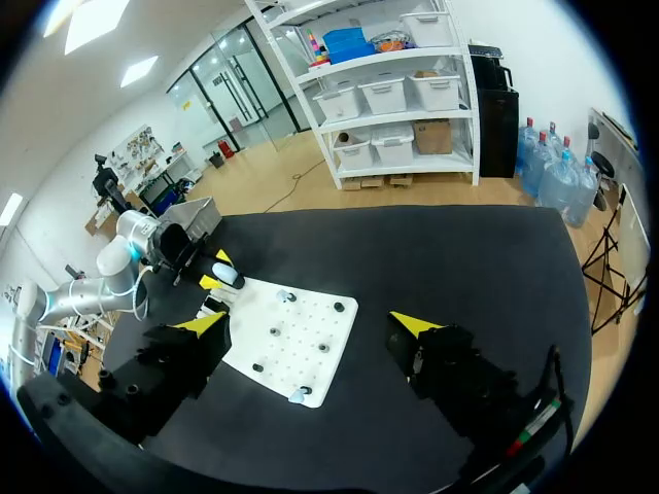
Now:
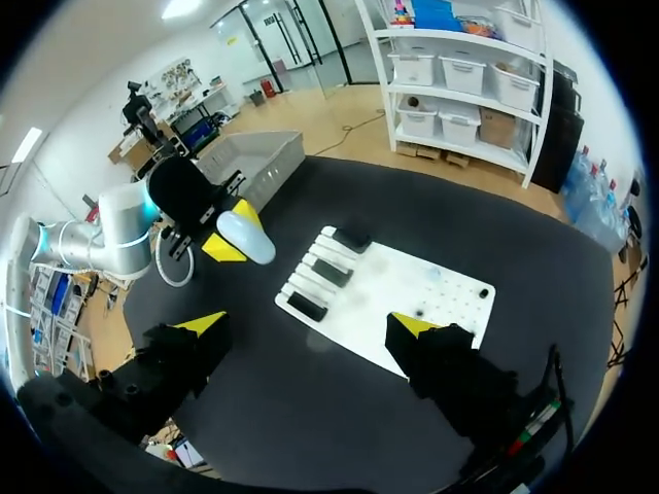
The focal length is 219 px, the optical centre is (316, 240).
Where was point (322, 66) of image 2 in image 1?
[269, 119]
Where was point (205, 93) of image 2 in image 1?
[168, 160]
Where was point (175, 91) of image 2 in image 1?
[140, 160]
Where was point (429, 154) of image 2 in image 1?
[374, 183]
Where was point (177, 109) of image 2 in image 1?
[144, 178]
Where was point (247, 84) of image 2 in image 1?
[206, 147]
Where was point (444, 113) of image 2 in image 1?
[376, 139]
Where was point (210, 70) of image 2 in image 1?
[170, 136]
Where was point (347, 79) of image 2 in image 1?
[295, 128]
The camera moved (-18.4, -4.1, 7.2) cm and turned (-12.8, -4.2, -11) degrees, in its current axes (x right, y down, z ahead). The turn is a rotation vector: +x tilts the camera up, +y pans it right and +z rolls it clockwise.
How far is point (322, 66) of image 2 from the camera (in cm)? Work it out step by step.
Match in image 1: (269, 119)
Lens distortion: too large to triangulate
Depth by eye ≈ 271.6 cm
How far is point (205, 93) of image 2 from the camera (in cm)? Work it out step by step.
Match in image 1: (168, 160)
Lens distortion: too large to triangulate
Depth by eye ≈ 312.8 cm
